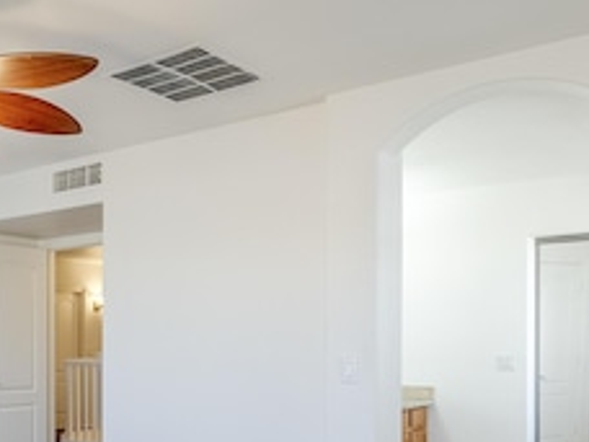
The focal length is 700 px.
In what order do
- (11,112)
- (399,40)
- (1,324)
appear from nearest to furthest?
(11,112) < (399,40) < (1,324)

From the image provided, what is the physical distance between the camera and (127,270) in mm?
4639

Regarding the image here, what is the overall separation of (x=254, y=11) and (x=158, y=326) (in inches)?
87.0

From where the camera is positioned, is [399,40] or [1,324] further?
[1,324]

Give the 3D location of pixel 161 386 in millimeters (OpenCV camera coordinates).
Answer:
(-852, 1066, 4417)

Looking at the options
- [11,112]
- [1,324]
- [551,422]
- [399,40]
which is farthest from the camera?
[551,422]

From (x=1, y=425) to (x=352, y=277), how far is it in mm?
3592

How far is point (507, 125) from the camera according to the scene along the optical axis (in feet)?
15.7

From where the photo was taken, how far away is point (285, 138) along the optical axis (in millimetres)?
4226

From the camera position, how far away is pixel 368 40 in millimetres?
3390

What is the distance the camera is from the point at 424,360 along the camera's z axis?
662 cm

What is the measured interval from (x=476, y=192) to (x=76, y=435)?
511 cm

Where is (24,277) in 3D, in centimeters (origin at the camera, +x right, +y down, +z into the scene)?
(-245, 49, 606)

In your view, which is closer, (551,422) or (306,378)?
(306,378)

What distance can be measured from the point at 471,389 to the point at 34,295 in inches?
153

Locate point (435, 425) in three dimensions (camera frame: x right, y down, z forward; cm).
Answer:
(116, 179, 643)

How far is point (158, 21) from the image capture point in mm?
2983

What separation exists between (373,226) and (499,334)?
2962mm

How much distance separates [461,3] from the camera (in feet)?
10.4

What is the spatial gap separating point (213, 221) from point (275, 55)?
49.4 inches

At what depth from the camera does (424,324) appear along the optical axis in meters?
6.68

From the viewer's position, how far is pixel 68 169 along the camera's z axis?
498cm

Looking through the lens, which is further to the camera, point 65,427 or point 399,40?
point 65,427
